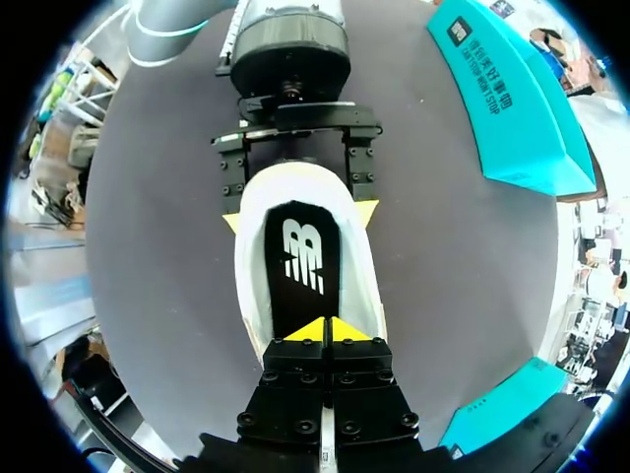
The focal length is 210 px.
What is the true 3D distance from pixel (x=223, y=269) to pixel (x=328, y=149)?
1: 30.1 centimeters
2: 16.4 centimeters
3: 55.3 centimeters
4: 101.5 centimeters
2
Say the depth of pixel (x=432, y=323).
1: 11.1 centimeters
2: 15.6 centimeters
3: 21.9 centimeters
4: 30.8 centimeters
3
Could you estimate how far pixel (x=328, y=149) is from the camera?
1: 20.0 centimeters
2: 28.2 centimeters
1
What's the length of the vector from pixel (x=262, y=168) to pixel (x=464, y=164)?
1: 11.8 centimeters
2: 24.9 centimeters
2
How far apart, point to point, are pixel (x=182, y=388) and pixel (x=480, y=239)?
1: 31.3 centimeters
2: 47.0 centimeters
2
